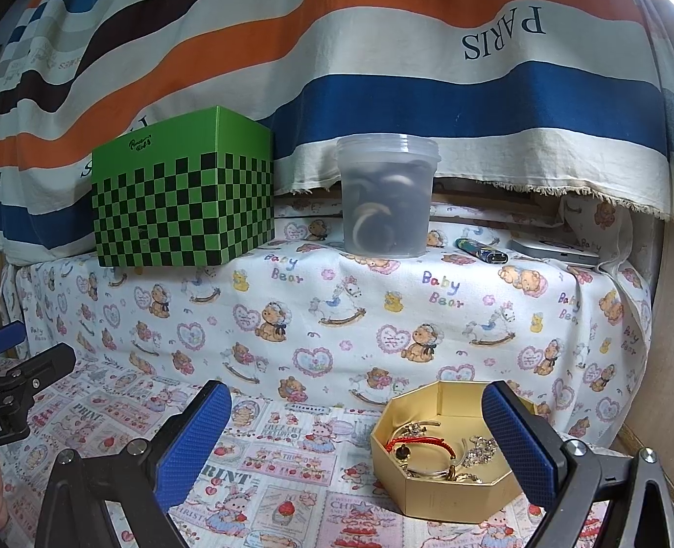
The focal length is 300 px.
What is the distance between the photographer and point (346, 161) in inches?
9.53

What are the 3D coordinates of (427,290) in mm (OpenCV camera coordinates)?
(70, 13, 228)

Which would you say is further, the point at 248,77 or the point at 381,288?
the point at 248,77

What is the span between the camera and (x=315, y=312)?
0.832 ft

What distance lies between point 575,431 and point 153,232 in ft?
1.65

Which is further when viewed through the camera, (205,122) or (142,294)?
(142,294)

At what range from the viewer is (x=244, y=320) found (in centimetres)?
26.4

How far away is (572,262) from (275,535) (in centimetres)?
34.6

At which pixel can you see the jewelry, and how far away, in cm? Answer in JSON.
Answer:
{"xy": [436, 448], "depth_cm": 20.1}

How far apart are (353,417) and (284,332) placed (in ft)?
0.33

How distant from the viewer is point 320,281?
24.5 centimetres

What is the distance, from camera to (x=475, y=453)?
7.20 inches

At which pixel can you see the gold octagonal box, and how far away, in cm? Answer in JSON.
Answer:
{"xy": [448, 497], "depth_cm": 12.8}

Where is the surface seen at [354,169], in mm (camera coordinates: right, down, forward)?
(13, -87, 241)

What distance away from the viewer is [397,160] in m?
0.23

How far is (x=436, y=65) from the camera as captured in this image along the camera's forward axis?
245 mm

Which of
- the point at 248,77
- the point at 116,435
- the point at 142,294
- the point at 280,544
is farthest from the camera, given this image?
the point at 248,77

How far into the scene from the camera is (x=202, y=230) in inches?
8.95

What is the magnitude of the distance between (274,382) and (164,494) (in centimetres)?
23.2

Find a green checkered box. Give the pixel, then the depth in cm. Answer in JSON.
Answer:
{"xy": [184, 196], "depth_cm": 22.1}

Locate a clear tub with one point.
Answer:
[387,196]
